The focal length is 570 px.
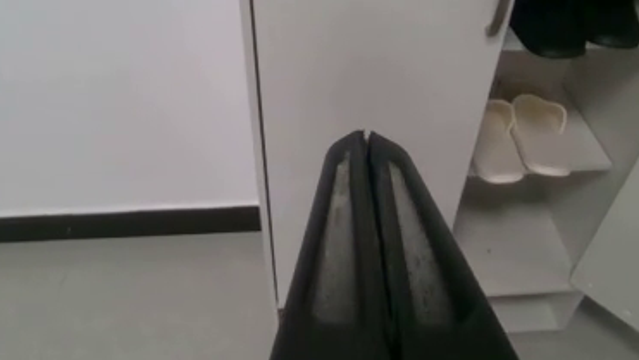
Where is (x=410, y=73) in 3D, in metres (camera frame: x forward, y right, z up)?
(0.532, 0.085, 0.100)

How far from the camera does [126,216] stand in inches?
40.06

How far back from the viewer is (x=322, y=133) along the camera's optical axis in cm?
57.0

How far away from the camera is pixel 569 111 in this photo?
838 mm

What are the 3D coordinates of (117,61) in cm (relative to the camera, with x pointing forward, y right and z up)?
(79.2, -28.5, 16.7)

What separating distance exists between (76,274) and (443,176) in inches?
27.46

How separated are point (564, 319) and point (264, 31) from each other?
2.384 feet

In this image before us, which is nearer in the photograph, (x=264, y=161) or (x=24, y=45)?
(x=264, y=161)

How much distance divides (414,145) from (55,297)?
714 mm

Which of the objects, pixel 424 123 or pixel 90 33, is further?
pixel 90 33

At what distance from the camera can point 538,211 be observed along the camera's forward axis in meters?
0.955

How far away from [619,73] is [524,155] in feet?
0.529

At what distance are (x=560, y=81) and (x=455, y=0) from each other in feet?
1.548

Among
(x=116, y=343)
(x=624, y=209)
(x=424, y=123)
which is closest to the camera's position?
(x=424, y=123)

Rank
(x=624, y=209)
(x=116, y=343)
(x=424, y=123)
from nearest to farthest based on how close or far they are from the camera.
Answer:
(x=424, y=123), (x=624, y=209), (x=116, y=343)

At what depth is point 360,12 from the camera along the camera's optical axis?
0.478 metres

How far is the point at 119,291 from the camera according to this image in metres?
0.983

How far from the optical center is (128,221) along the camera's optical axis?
1025mm

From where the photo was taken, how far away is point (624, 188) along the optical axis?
70.4cm

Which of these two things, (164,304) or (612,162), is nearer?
(612,162)

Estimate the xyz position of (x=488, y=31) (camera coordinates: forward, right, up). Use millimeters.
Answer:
(506, 151, 133)

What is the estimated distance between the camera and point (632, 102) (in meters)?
0.707

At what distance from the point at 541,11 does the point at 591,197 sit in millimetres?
318
